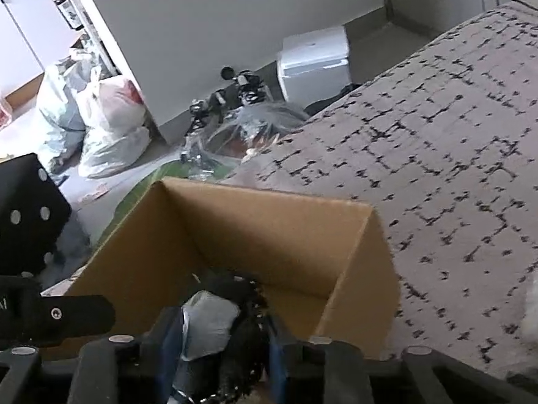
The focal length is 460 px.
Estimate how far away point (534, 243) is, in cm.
25.1
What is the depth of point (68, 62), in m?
1.491
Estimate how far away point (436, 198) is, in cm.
30.9
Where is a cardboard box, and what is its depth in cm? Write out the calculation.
Location: (321, 255)
Edge pixels: (98, 251), (397, 280)
Size in pixels = √((397 − 98)² + (280 − 251)²) = 300 px
Real size ≈ 17.2 cm
Depth = focal length × real size ÷ size in pixels = 460 × 17.2 ÷ 300 = 26.4 cm
